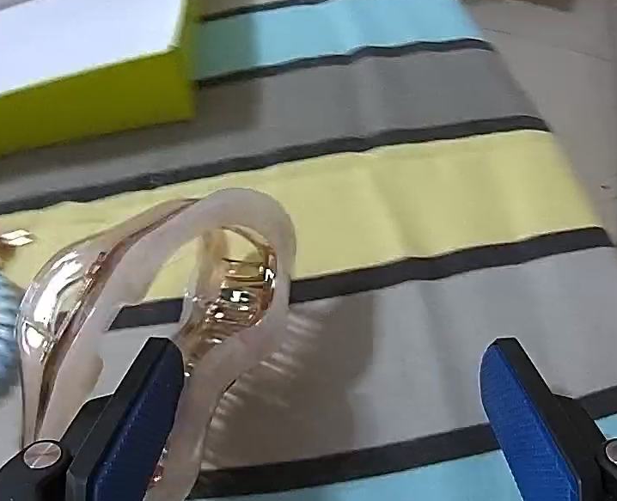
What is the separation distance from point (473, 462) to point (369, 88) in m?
0.138

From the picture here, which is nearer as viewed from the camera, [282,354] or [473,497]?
[473,497]

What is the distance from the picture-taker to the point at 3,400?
0.452ft

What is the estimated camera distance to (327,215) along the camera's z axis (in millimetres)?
164

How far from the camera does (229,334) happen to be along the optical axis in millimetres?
125

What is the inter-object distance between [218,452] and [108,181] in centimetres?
10.5

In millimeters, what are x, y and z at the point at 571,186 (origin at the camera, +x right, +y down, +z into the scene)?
(88, -21, 162)

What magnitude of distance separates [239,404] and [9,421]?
0.072 meters

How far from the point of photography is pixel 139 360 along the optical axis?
0.336 ft

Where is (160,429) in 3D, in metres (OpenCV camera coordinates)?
(-0.029, 0.035, 0.098)

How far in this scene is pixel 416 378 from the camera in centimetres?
13.4

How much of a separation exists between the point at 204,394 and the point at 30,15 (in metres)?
0.258

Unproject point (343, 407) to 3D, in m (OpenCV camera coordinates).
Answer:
(0.009, 0.040, 0.132)

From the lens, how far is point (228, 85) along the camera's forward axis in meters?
0.203

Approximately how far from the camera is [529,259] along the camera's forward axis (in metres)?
0.149

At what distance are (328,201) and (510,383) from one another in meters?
0.088

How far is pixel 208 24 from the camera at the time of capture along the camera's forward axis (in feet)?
0.756

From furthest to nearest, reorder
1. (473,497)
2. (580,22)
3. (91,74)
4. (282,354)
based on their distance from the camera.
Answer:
(580,22), (91,74), (282,354), (473,497)

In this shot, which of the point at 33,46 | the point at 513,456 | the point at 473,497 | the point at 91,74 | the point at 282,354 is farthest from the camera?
the point at 33,46

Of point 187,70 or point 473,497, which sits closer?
point 473,497

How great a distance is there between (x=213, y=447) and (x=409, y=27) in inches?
7.26

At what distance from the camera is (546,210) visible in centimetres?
15.7

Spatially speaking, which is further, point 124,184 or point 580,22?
point 580,22
